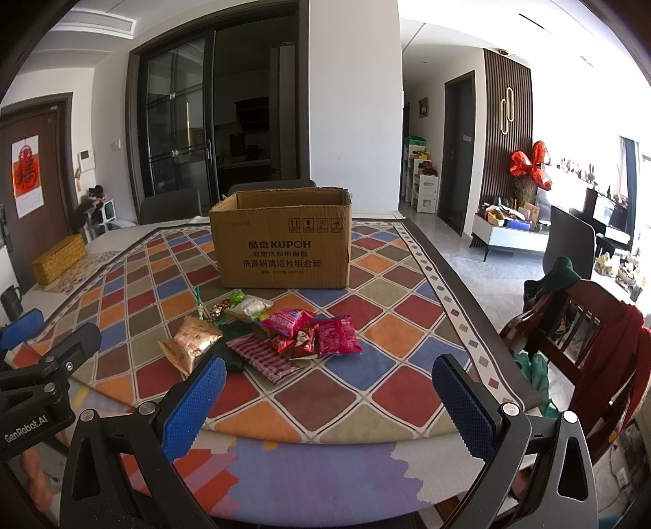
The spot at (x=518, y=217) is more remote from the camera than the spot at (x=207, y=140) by 1.5 feet.
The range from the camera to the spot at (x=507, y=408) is 0.2 feet.
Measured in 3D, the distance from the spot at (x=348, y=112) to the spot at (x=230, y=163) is 8.6 feet.
